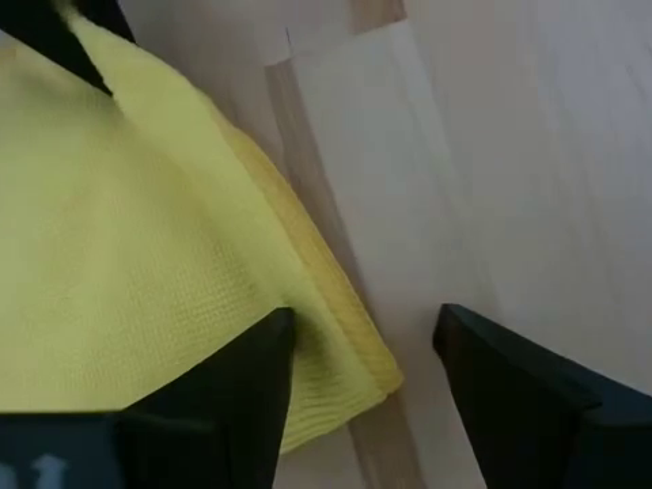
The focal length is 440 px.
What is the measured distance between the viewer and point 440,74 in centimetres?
11.9

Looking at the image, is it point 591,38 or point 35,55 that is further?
point 35,55

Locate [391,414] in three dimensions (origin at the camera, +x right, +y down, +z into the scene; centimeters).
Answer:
(1.6, 4.2, 10.7)

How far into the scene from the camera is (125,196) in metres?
0.128

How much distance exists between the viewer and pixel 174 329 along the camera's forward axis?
12.0 centimetres

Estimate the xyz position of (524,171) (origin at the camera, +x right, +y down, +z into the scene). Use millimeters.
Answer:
(50, -18, 111)

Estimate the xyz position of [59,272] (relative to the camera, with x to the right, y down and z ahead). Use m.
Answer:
(-0.079, 0.008, 0.129)

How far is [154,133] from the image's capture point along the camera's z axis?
0.125 m

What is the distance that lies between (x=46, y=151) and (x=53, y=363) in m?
0.064

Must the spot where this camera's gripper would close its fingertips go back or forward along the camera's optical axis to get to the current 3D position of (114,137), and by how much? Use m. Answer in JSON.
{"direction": "forward", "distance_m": 0.021}

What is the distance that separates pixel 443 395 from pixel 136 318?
0.278ft

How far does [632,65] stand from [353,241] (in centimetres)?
8.3

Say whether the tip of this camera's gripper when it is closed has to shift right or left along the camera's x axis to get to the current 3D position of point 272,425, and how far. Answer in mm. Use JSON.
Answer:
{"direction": "left", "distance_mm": 20}

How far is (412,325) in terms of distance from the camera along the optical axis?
0.110m

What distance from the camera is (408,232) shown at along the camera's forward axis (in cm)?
11.4

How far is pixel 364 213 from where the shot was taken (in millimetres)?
116

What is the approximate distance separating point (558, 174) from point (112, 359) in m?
0.129

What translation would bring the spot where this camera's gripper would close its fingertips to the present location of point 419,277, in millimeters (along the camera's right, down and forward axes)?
(14, -12, 2)

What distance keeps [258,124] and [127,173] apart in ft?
0.136

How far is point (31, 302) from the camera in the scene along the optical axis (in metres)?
0.129

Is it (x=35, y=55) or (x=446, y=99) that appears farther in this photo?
(x=35, y=55)

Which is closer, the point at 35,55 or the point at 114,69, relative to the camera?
the point at 114,69

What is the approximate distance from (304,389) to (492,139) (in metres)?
0.080

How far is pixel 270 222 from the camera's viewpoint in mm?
111

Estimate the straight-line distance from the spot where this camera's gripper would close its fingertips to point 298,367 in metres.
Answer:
0.020
